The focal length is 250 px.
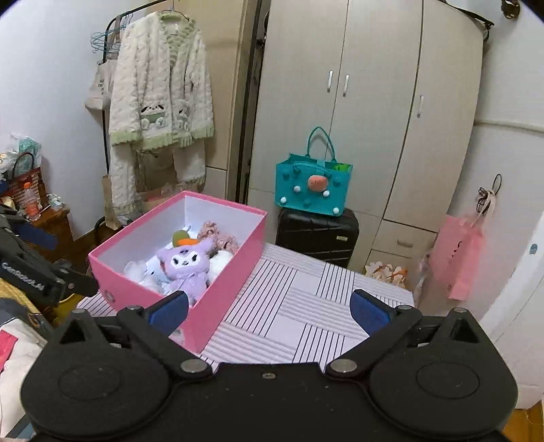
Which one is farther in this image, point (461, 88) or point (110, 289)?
point (461, 88)

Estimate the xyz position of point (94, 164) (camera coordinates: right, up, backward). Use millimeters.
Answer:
(-1077, 445, -1254)

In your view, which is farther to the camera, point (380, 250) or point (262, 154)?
point (380, 250)

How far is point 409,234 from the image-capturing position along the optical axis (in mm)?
1159

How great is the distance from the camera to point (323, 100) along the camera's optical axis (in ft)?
3.157

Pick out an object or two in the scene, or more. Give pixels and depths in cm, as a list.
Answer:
- striped tablecloth (299, 306): 43.6 cm

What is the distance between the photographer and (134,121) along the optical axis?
795 millimetres

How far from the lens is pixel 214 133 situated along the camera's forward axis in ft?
4.144

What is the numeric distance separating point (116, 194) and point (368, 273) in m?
1.278

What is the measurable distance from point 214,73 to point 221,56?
0.103 metres

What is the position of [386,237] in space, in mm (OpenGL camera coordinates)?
(606, -8, -1200)

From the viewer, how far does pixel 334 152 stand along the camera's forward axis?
1049 millimetres

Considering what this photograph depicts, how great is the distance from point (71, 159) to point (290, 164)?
1239mm

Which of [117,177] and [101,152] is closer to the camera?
[117,177]

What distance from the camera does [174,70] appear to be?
0.876m

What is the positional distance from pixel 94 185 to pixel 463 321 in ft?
5.722

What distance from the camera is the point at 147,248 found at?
45.2 centimetres

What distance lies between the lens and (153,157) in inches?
53.83
